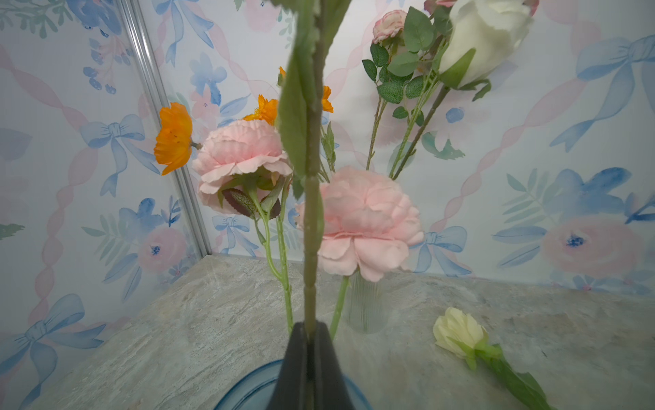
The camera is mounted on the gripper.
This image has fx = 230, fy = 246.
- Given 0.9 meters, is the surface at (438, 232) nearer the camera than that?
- Yep.
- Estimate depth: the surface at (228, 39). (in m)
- 0.538 meters.
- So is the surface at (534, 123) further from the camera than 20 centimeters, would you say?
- Yep.
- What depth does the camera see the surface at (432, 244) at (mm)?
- 544 millimeters.
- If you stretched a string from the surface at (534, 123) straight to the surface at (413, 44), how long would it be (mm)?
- 284 millimeters.
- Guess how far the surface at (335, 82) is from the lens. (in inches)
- 19.6 inches.
